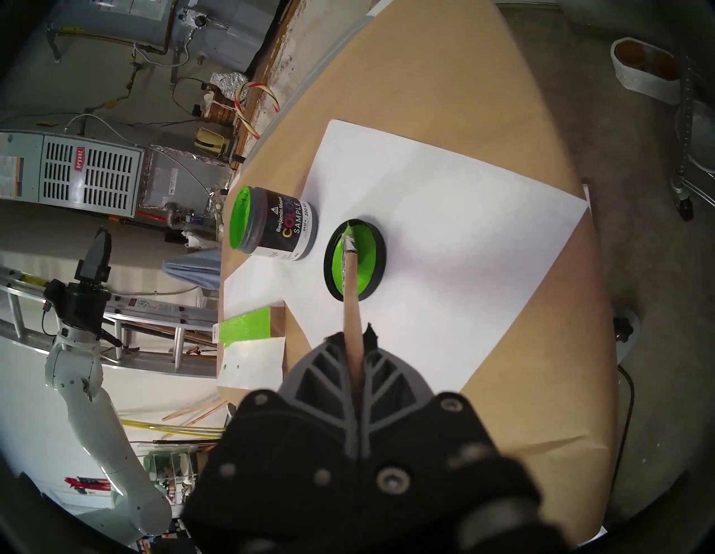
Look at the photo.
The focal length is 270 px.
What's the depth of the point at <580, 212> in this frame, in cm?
The camera sees the point at <580, 212> at a depth of 11.8 cm.
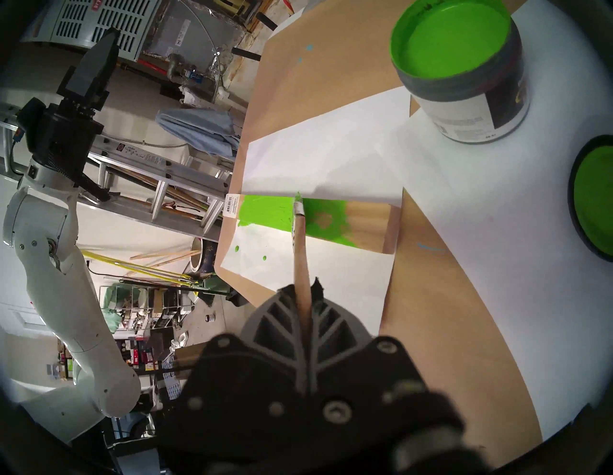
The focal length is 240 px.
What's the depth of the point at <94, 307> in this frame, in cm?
The camera sees the point at <94, 307> at a depth of 31.4 cm.
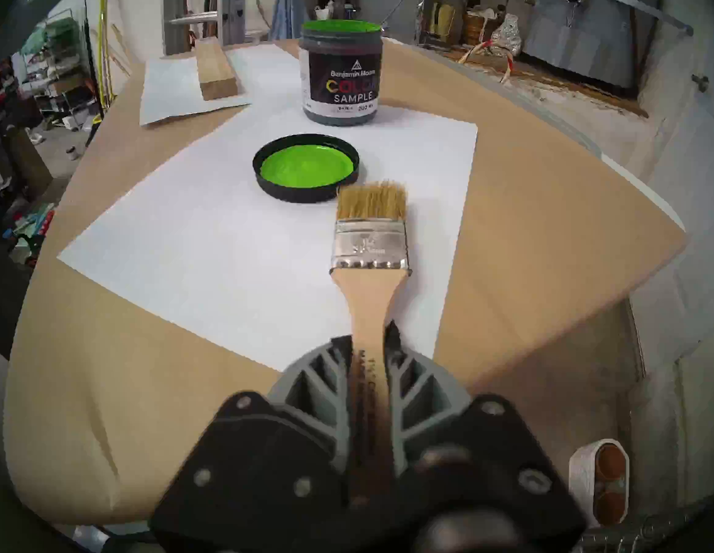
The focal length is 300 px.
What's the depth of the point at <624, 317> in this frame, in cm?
The camera sees the point at <624, 317> at a depth of 102.8 cm.
